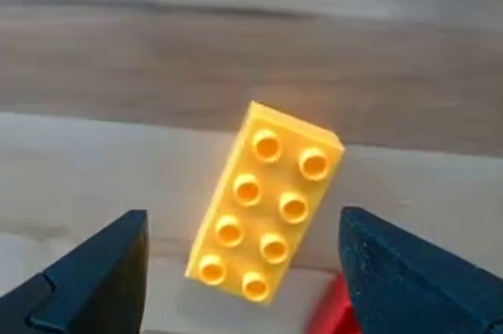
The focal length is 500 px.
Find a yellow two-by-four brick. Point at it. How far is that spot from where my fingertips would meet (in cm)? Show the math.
Where the fingertips would meet: at (250, 226), depth ≈ 10.9 cm
Yellow two-by-four brick: at (286, 155), depth ≈ 15.6 cm
Forward = object depth − fingertip depth = 15.6 − 10.9 = 4.7 cm
Right of the fingertips ≈ 1.6 cm
Down from the fingertips ≈ -1.4 cm
Straight-line distance = √(forward² + right² + down²) = √(4.7² + 1.6² + (-1.4)²) = 5.2 cm
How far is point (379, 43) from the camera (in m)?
0.165
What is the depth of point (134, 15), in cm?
16.8
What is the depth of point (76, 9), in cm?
16.9
